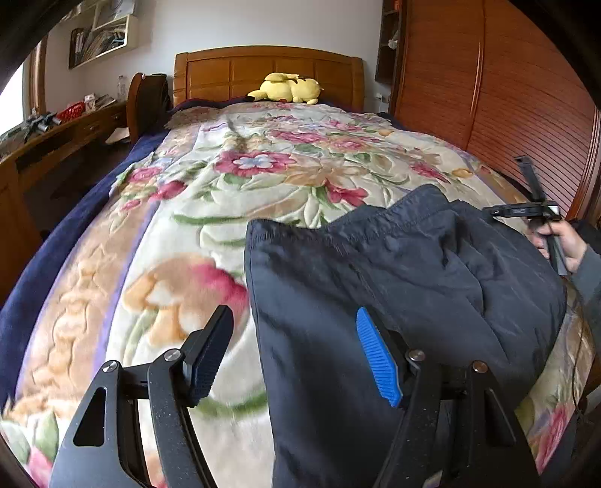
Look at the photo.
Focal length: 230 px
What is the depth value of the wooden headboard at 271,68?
48.8 in or so.
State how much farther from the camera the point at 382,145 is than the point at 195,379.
28.3 in, approximately.
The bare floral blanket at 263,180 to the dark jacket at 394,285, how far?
13.0 in or so.
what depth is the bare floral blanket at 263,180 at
17.5 in.
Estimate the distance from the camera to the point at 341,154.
About 24.8 in from the camera.
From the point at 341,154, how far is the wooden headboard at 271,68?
Close to 47.0 in.
